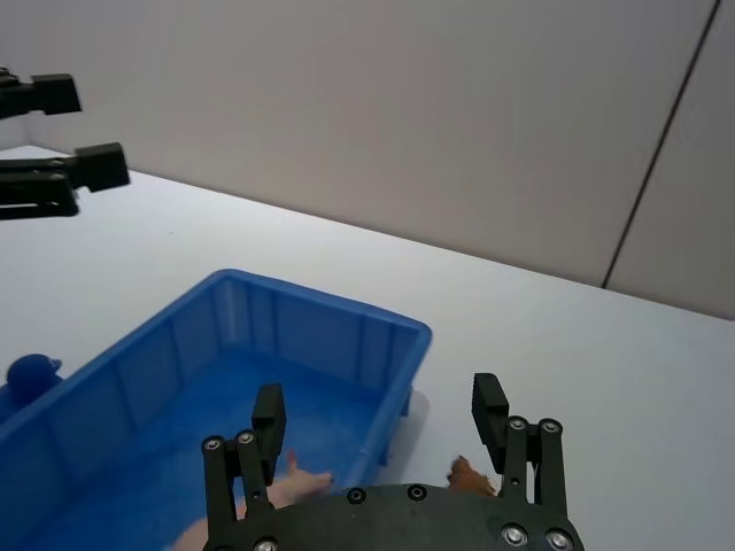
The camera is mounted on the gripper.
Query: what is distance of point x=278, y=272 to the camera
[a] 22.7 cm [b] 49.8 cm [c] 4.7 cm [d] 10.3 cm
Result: [b] 49.8 cm
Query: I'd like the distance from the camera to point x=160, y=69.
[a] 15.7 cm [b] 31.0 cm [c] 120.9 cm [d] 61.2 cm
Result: [d] 61.2 cm
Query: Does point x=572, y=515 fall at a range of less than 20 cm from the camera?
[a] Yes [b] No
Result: [b] No
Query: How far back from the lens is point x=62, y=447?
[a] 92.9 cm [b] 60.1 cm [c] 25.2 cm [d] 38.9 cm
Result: [c] 25.2 cm
